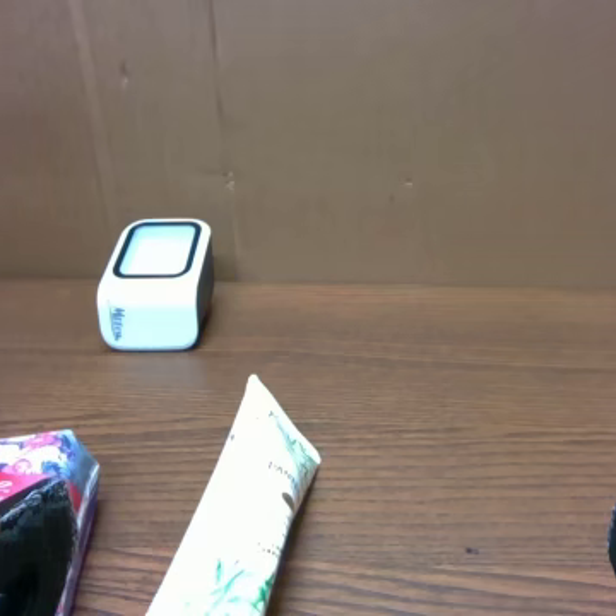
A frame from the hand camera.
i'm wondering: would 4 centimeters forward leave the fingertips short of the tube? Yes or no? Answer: yes
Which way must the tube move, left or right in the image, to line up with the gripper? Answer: right
